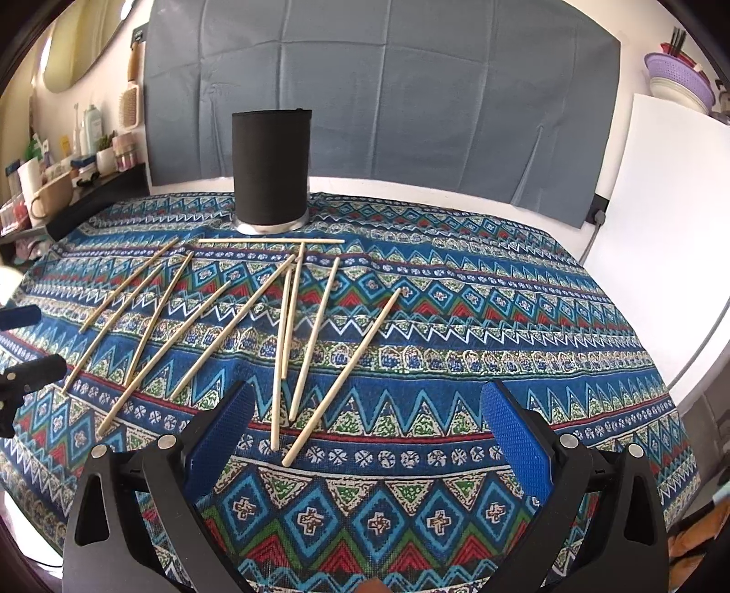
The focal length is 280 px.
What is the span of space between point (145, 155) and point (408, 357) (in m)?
0.80

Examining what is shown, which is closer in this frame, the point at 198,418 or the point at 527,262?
the point at 198,418

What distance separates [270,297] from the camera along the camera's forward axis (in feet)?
0.83

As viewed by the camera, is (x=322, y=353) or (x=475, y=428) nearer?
(x=475, y=428)

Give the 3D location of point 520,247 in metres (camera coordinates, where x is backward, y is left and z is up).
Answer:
(-0.409, -0.259, 0.094)

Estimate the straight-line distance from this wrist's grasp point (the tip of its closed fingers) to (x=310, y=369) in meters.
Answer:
0.08

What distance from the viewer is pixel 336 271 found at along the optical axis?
298mm

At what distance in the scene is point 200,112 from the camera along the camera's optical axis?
445 millimetres

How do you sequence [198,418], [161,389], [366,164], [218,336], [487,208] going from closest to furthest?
[198,418] → [161,389] → [218,336] → [366,164] → [487,208]

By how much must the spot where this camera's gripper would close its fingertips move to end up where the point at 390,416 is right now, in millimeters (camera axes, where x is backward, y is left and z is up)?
(-48, -16, -38)

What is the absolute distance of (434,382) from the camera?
199mm

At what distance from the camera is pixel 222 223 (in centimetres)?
37.1

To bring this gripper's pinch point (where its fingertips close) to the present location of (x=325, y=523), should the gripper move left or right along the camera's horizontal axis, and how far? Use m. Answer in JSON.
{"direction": "left", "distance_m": 0.022}

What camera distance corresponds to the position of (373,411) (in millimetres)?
179

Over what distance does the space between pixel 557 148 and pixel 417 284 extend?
22.02 inches

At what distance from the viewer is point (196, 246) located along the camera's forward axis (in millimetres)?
316

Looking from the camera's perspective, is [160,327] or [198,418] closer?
[198,418]

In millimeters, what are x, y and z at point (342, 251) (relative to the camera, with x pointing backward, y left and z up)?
(-331, 26, 64)

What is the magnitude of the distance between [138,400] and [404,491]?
0.643 ft

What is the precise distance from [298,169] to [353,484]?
0.35 meters

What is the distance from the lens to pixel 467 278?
0.32m

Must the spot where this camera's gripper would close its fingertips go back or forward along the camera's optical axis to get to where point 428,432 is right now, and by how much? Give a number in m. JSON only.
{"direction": "forward", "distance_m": 0.040}

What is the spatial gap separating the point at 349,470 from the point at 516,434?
106 mm

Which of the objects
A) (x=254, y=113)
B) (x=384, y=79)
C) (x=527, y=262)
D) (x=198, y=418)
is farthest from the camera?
(x=384, y=79)

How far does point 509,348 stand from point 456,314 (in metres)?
0.06

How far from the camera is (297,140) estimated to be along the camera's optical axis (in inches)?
11.86

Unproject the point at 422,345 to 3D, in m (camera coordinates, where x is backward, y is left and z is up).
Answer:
(-0.228, -0.048, -0.034)
